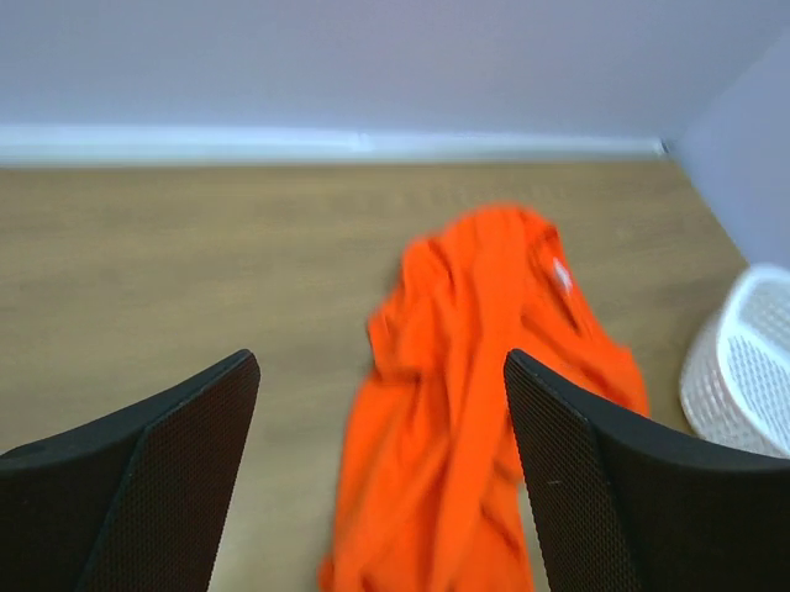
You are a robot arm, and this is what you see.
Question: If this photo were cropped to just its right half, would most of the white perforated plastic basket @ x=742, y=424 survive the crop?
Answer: Yes.

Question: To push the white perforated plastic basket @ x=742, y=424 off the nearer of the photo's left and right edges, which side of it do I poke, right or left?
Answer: Left.

